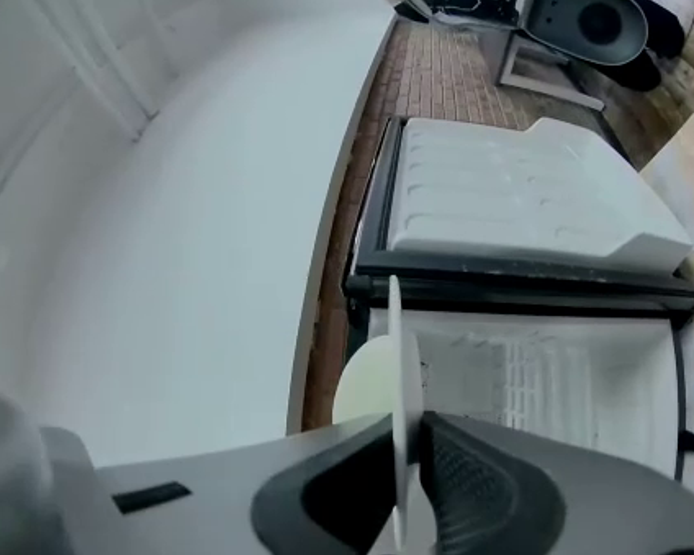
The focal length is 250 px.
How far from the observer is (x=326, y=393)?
62.7cm

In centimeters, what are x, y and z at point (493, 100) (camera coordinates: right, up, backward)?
(72.1, 97.8, -102.2)

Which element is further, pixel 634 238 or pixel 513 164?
pixel 513 164

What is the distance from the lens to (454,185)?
296mm

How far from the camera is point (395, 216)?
26.3 centimetres

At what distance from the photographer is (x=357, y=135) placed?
0.997 meters

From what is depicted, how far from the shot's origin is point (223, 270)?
69.0 cm

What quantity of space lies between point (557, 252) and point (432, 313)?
0.143m

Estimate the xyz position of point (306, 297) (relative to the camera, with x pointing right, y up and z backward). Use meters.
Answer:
(-0.101, -0.048, -0.630)

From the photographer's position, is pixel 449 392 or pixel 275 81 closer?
pixel 449 392

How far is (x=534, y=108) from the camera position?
976mm

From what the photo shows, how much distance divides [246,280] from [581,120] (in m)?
1.886

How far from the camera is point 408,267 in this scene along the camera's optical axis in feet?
0.680

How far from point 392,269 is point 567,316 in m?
0.212

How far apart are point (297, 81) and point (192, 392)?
1.331 meters

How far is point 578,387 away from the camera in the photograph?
296 mm

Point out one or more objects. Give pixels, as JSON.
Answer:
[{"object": "plate", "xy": [395, 362]}]

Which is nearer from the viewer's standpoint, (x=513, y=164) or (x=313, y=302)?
(x=513, y=164)
